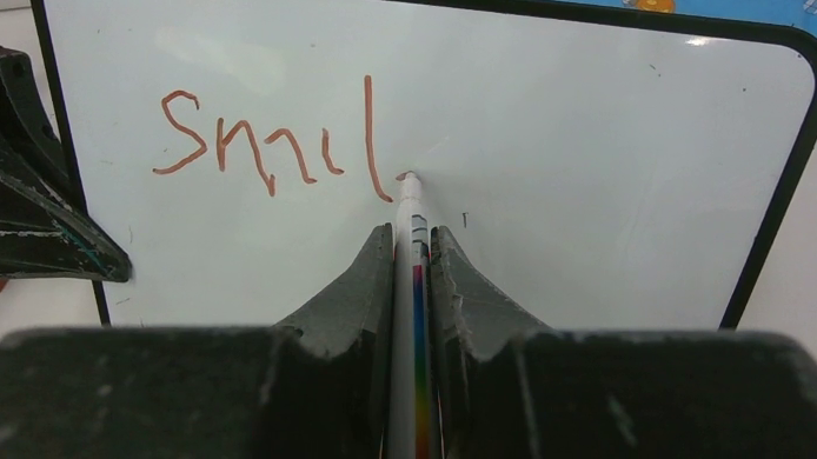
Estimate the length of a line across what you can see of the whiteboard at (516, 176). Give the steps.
Actual span ≈ 28.3 cm
Edges: (63, 137), (788, 200)
Apparent span = √((788 − 63)² + (200 − 137)²) = 728 px
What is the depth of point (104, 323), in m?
0.274
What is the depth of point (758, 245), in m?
0.157
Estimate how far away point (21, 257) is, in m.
0.247
